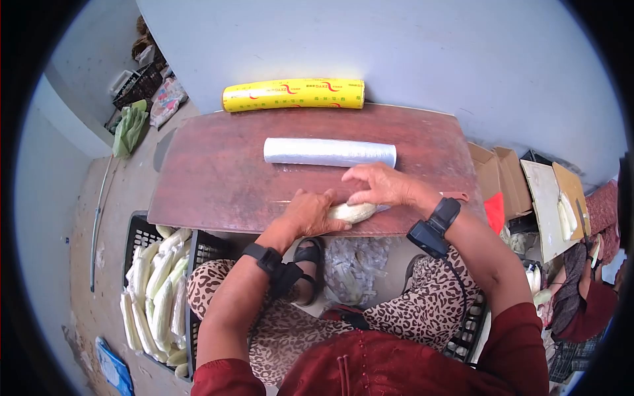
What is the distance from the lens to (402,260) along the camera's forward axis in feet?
2.189

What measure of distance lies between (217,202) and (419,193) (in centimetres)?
45.2

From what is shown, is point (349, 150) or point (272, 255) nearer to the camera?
point (272, 255)

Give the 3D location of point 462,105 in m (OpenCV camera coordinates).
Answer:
(0.464, -0.331, 0.508)

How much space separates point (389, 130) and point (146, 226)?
0.857 meters

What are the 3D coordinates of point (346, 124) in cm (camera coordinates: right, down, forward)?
(6.0, -22.0, 53.0)

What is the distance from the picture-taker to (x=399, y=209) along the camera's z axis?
439mm

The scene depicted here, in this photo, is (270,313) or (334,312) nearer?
(270,313)

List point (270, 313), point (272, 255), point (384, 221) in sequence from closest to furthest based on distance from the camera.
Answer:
point (272, 255) < point (270, 313) < point (384, 221)

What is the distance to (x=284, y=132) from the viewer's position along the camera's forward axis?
20.68 inches

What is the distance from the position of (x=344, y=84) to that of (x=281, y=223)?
39.8cm

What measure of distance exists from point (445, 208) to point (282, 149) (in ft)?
1.142

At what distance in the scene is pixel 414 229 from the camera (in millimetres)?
283

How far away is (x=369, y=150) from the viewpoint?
1.404 feet

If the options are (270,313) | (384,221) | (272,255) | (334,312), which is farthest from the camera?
(334,312)

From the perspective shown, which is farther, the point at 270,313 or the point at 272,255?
the point at 270,313

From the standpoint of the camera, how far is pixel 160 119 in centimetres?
91.2

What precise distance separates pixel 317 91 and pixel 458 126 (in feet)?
1.522

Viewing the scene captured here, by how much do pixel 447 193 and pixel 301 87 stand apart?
467 mm

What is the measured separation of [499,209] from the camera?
1.503ft

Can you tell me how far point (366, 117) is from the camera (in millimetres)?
536

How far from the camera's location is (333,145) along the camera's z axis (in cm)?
43.8

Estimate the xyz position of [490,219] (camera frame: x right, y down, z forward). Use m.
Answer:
(0.506, 0.047, 0.463)
